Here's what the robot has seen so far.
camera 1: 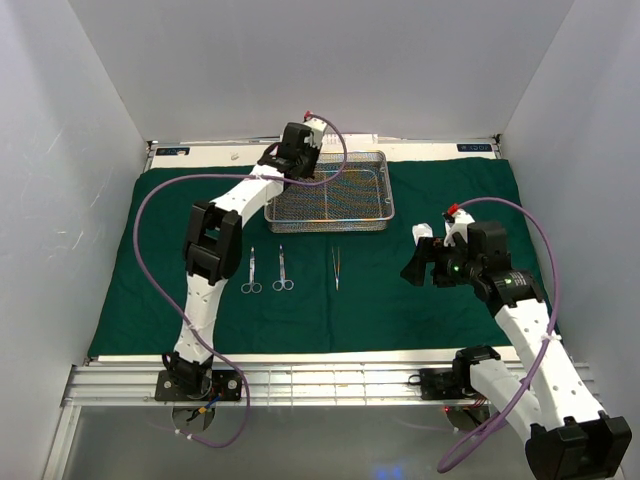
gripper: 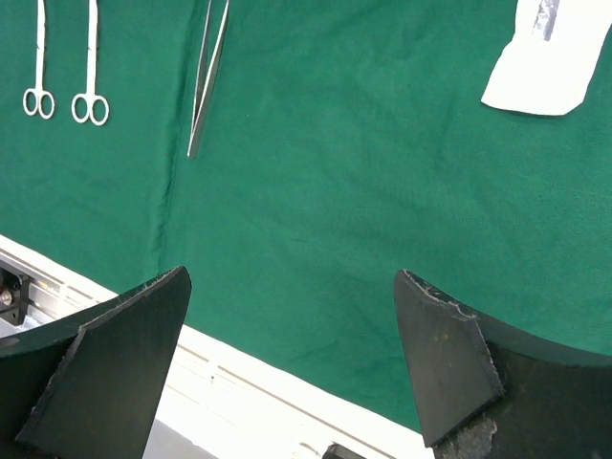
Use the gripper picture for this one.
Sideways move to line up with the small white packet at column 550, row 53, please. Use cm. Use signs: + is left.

-14.8

